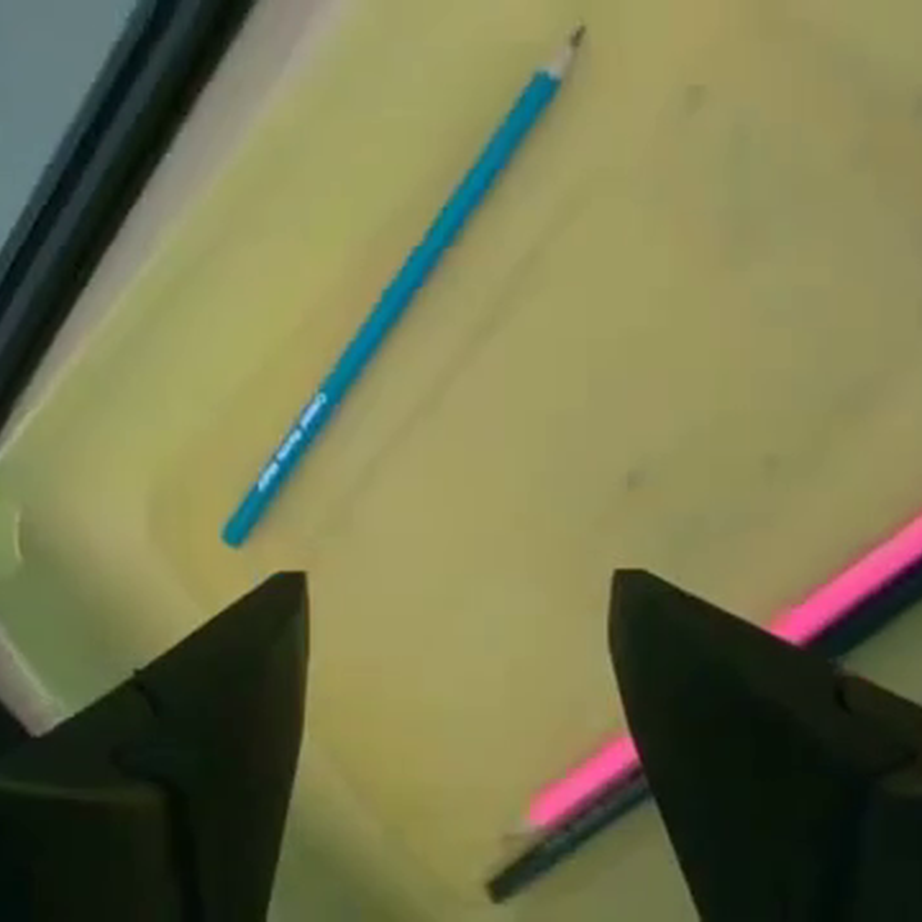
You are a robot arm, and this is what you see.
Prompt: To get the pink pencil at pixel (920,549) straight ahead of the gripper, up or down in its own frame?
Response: You'd move down.

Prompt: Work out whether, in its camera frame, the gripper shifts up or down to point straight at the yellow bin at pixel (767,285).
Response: Up, in its own frame.

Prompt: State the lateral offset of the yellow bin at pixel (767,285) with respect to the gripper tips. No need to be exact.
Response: 8 cm to the right, more or less.

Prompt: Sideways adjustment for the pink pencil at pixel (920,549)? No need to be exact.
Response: 12 cm to the right, roughly.

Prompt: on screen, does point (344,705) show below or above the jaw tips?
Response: In the picture, point (344,705) is below the jaw tips.

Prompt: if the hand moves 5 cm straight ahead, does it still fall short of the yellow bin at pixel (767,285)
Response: yep

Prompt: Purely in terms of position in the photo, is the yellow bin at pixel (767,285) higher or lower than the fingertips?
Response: The yellow bin at pixel (767,285) is higher in the photo.

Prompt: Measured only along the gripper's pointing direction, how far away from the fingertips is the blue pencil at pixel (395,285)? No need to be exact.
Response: 15 cm ahead.

